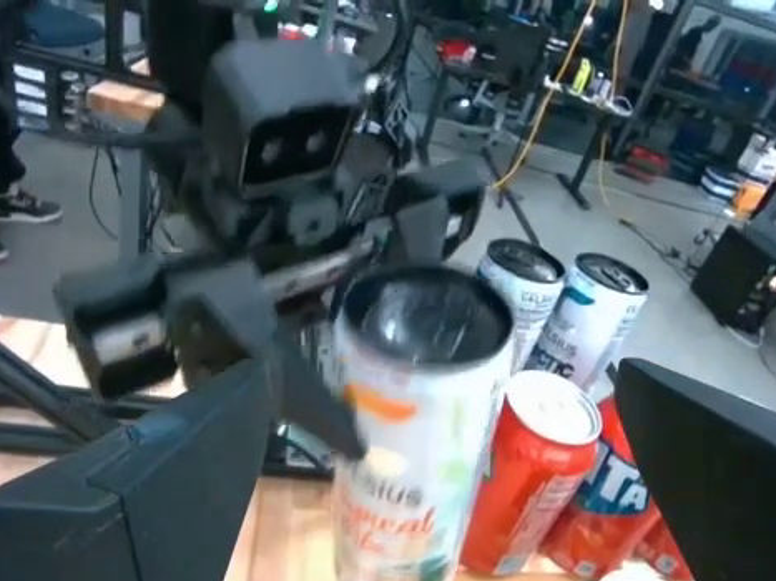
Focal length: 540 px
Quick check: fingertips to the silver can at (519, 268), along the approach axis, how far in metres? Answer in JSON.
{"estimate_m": 0.232}
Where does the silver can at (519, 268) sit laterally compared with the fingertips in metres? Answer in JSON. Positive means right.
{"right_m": 0.060}
